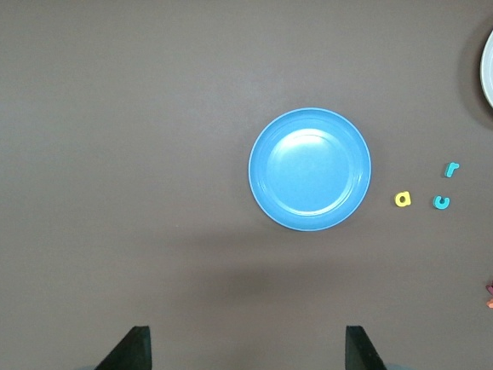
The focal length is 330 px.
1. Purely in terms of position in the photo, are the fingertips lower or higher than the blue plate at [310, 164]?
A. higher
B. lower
B.
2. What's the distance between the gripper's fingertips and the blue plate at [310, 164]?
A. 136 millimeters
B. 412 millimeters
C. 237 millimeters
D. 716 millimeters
B.
